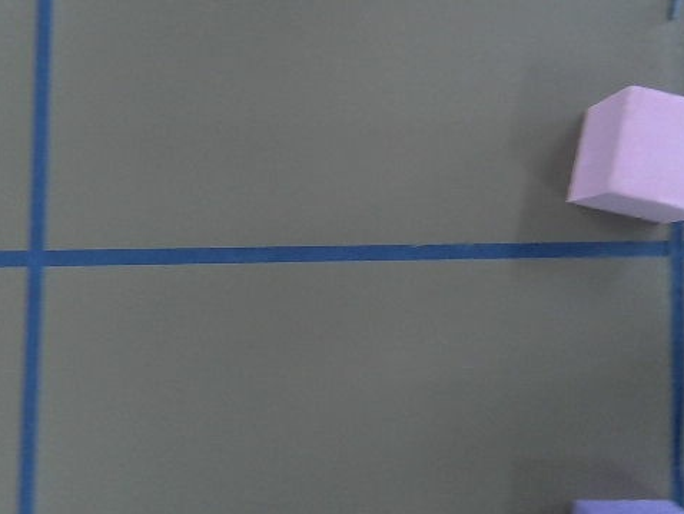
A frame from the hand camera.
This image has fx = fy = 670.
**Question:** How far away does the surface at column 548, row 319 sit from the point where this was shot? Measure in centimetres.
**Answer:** Around 41.3 centimetres.

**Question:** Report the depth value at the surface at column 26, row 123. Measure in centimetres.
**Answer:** About 39.1 centimetres from the camera.

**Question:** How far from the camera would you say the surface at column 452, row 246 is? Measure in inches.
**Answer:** 16.1 inches or so.

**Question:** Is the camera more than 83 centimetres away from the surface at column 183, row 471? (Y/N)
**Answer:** N

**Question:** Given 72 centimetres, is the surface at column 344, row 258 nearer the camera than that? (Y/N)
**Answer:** Y

